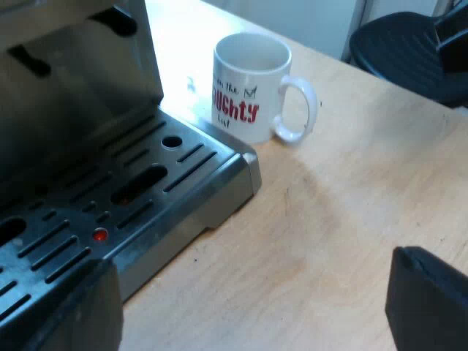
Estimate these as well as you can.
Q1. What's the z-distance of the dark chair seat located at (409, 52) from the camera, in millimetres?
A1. 1032

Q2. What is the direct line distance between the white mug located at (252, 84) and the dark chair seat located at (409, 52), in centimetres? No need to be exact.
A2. 74

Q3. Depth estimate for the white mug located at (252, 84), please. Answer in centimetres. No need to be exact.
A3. 43

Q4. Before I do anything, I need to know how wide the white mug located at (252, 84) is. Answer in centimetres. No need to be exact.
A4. 10

